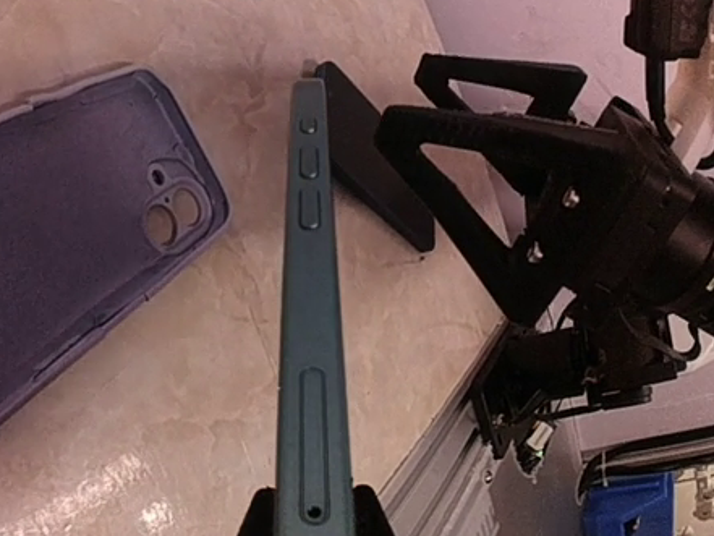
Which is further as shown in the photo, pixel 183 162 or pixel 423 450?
pixel 423 450

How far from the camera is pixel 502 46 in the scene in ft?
2.07

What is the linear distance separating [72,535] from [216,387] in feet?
0.27

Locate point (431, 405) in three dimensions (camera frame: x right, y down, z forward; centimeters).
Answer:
(5.0, 9.1, 36.9)

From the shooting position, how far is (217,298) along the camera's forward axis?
22.6 cm

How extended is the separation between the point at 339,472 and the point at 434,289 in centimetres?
34.1

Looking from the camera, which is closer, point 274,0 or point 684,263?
point 684,263

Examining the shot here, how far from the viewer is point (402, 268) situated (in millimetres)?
375

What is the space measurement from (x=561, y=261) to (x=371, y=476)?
181 millimetres

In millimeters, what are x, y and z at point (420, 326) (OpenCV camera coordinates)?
(42, 39, 378)

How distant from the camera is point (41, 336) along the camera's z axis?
0.15 metres

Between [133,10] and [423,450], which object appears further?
[423,450]

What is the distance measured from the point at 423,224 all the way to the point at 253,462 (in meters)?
0.23

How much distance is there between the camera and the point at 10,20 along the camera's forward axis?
16.1 centimetres

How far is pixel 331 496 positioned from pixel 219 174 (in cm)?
19.2

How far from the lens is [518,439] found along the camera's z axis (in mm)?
482

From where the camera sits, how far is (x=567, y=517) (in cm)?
60.6

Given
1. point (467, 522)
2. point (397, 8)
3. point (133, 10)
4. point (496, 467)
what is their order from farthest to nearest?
point (397, 8) > point (496, 467) > point (467, 522) > point (133, 10)

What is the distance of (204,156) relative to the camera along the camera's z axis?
8.87 inches

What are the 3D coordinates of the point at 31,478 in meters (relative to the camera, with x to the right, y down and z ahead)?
(-0.094, 0.064, 0.142)

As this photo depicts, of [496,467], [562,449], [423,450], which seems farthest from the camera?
[562,449]

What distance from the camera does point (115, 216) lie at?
18.7cm

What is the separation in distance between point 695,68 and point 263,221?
0.637 feet
